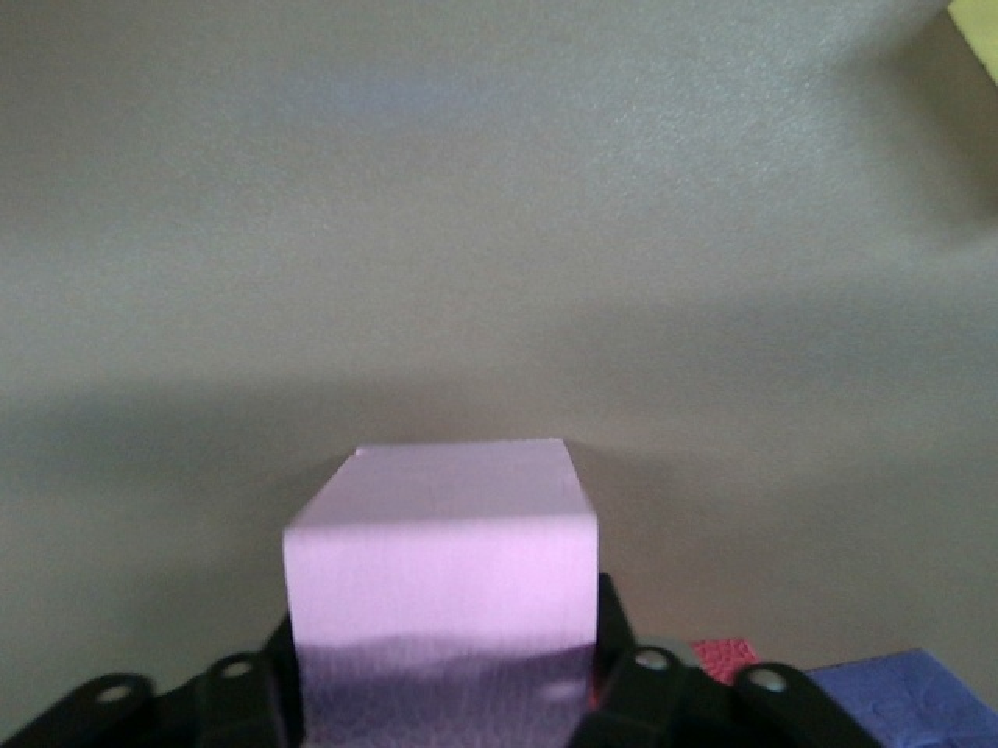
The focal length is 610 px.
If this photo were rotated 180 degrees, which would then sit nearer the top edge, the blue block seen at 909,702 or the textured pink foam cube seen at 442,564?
The blue block
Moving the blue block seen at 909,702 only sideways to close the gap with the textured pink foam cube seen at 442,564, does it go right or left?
Left
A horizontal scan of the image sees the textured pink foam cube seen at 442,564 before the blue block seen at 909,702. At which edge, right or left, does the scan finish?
Right
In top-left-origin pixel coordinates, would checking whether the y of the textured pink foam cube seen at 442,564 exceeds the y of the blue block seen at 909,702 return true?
No
